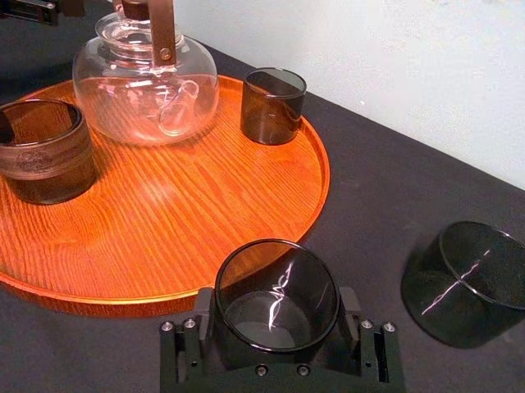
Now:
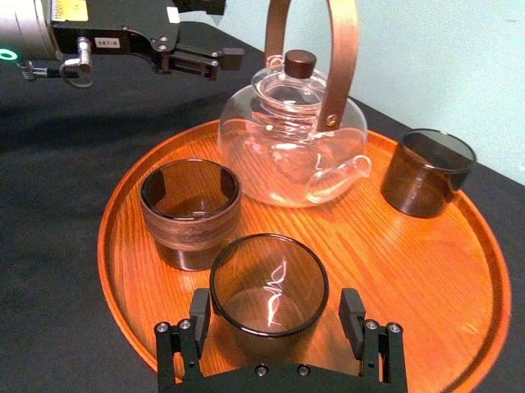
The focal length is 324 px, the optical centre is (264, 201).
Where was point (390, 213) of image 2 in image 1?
[246, 143]
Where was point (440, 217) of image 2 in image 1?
[289, 143]
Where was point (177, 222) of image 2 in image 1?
[13, 148]
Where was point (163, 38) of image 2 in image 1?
out of view
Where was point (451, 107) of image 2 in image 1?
[305, 55]
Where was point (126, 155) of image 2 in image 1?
out of view
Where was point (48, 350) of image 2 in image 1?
out of view
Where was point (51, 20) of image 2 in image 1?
out of view
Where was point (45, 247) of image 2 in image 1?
out of view
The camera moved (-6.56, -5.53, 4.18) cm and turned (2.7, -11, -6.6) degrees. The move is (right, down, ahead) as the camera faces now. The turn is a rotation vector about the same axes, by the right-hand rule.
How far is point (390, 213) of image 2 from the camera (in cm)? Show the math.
Same point in image 1: (246, 143)
Lens distortion: small
Corrected for the turn = (246, 143) rotated by (-2.7, 11, 6.6) degrees = (314, 160)
Parallax in x = 314 − 390 = -76 px
Pixels from centre = 314 − 264 = 50 px
Depth = (focal length × move right − pixels from centre × move ahead) / parallax = (324 × (-6.56) − 50 × 4.18) / (-76) = (-2125.44 − 209) / (-76) = -2334.44 / (-76) = 30.7 cm
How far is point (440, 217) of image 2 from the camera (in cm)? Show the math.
Same point in image 1: (289, 143)
Lens distortion: small
Corrected for the turn = (289, 143) rotated by (-2.7, 11, 6.6) degrees = (359, 164)
Parallax in x = 359 − 440 = -81 px
Pixels from centre = 359 − 264 = 95 px
Depth = (focal length × move right − pixels from centre × move ahead) / parallax = (324 × (-6.56) − 95 × 4.18) / (-81) = (-2125.44 − 397.1) / (-81) = -2522.54 / (-81) = 31.1 cm
